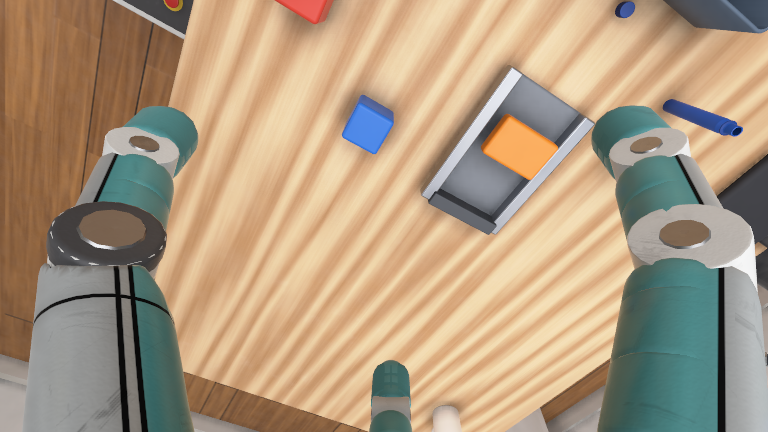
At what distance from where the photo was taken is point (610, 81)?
0.49m

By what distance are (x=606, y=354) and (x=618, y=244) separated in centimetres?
30.9

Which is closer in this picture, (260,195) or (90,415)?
(90,415)

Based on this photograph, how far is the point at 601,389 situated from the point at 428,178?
2.19 meters

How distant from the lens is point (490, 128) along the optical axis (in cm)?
52.1

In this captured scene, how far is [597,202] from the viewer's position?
59.0 centimetres

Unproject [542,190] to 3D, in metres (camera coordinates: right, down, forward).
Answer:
(0.259, -0.042, 0.581)

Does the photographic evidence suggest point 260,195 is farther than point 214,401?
No

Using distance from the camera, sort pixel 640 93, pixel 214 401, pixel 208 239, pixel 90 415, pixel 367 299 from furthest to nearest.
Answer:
pixel 214 401, pixel 367 299, pixel 208 239, pixel 640 93, pixel 90 415

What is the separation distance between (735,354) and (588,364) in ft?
3.02

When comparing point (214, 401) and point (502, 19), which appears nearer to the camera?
point (502, 19)

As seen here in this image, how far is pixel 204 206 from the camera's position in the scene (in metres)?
0.61

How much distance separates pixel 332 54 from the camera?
1.579 feet

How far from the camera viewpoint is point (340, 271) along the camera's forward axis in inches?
26.78

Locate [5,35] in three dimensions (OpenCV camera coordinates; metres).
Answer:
(-1.240, -0.591, 1.164)

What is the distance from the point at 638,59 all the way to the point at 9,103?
1883 millimetres

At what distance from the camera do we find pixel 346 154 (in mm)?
556

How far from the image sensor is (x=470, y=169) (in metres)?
0.56

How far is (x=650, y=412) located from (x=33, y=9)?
171.0 centimetres

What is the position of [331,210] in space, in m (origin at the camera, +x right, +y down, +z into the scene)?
(-0.090, -0.009, 0.610)

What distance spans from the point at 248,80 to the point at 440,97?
27.3 cm

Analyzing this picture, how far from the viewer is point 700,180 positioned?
2.91 inches

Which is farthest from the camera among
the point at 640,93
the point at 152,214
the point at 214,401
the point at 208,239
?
the point at 214,401
